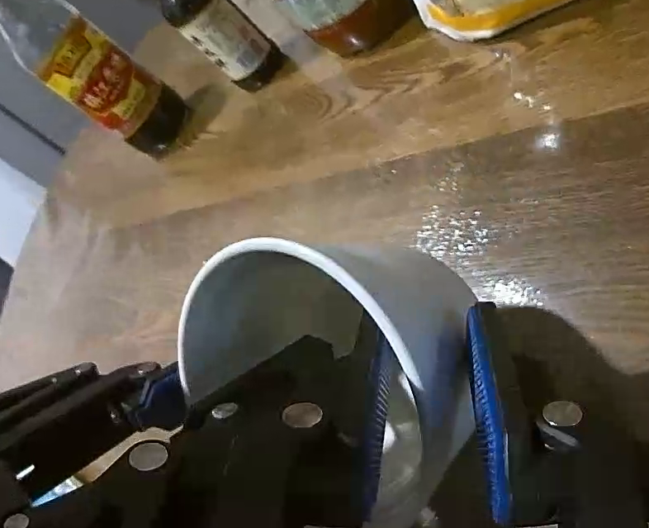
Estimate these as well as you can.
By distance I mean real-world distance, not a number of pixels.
distance from the spot at (291, 156) to the spot at (622, 251)?
=> approx. 20.6 centimetres
For this image, determine the depth of the spot at (622, 251).
=> approx. 16.6 centimetres
Compare the depth of the spot at (87, 85) and the spot at (31, 171). Which is farther?
=> the spot at (31, 171)
From where this photo was taken, how far away is the spot at (291, 156)?
=> approx. 31.1 centimetres
How far does the spot at (480, 24) lie from the point of view of this shot?
=> approx. 23.3 centimetres
distance from the spot at (87, 85) to the spot at (480, 24)?
=> approx. 30.4 centimetres
Depth to the spot at (329, 316), please.
=> approx. 16.4 centimetres
Please tell me the depth of the spot at (239, 353) as seen from the camera.
=> approx. 15.7 centimetres
